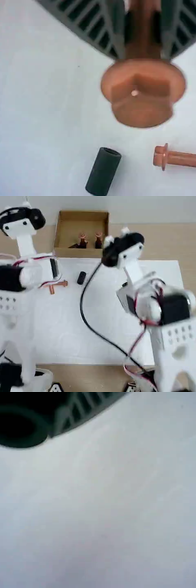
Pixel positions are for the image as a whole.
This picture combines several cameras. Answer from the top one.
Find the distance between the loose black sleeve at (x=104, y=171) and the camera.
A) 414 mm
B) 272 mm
B

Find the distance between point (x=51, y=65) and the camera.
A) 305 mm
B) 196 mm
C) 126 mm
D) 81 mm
A

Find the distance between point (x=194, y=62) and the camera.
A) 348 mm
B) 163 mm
A

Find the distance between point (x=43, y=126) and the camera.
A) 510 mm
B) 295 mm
B

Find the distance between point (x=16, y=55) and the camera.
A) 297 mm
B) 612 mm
A

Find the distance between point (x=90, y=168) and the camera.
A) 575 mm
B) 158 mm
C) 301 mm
C

